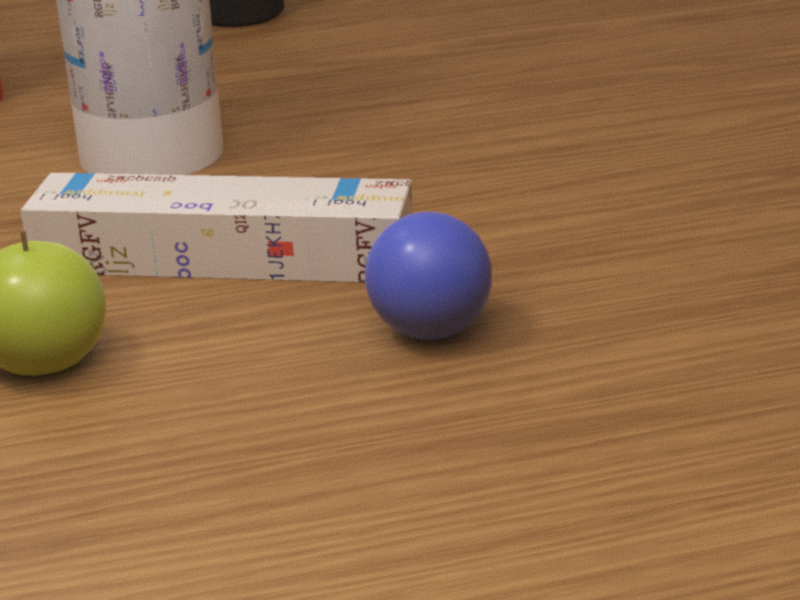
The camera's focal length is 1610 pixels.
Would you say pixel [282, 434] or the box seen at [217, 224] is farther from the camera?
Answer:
That's the box seen at [217, 224].
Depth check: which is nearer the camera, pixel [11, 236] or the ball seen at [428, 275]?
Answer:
It's the ball seen at [428, 275].
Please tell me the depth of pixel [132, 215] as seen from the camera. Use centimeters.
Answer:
Looks like 83 cm.
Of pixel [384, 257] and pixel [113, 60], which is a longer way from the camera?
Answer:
Farther: pixel [113, 60]
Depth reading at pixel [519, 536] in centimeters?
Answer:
63 cm, roughly.
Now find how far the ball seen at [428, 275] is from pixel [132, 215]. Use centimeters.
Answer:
Around 18 cm.
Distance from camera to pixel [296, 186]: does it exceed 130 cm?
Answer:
No
